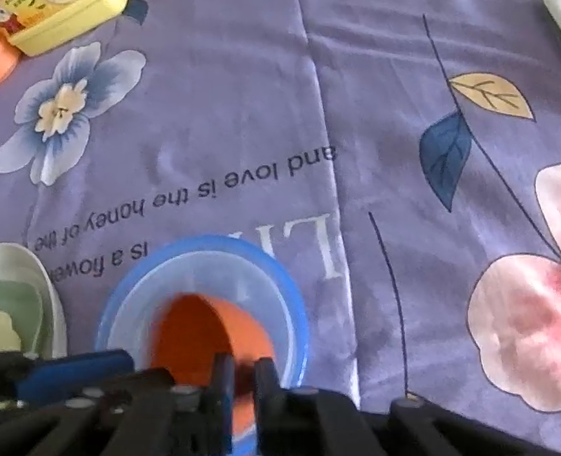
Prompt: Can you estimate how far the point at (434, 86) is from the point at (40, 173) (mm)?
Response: I get 316 mm.

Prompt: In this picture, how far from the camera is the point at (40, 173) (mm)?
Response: Depth: 372 mm.

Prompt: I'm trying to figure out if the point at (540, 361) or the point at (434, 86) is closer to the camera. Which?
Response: The point at (540, 361) is in front.

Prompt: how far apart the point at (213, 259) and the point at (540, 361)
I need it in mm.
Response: It's about 156 mm.

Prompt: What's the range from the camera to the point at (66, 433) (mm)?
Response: Its depth is about 71 mm.

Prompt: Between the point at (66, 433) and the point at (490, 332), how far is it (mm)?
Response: I get 185 mm.

